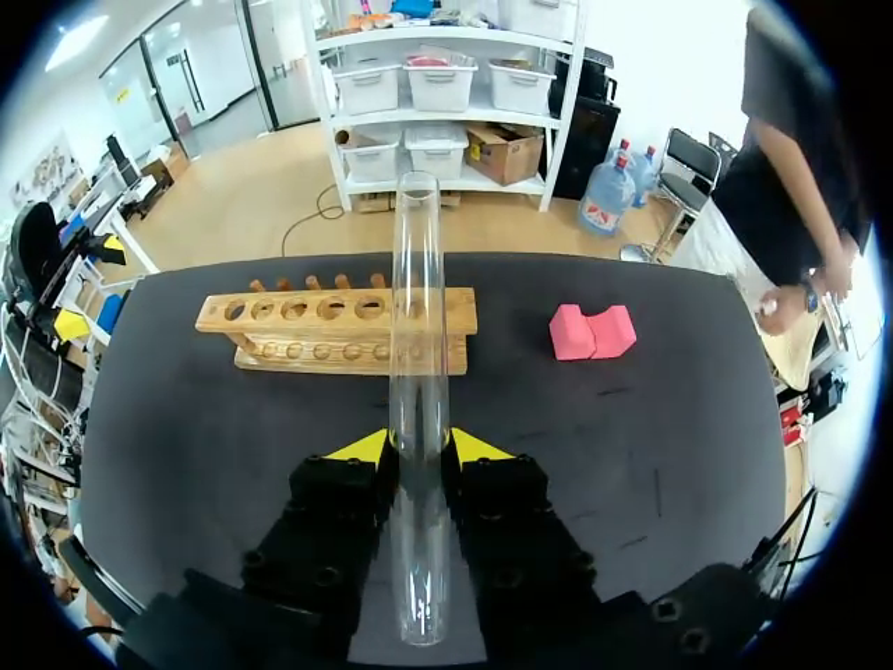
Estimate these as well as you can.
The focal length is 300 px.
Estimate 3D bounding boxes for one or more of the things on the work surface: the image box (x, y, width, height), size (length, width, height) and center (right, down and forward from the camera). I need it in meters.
- pink foam block: [550, 304, 46, 56]; [0.046, 0.034, 0.040]; [0.123, 0.002, 0.274] m

